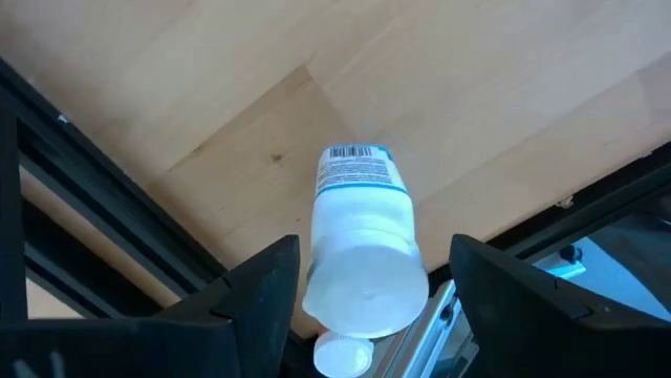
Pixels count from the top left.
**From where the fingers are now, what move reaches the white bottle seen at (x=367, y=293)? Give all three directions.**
Left by 0.0 in; down by 0.4 in; back by 0.3 in.

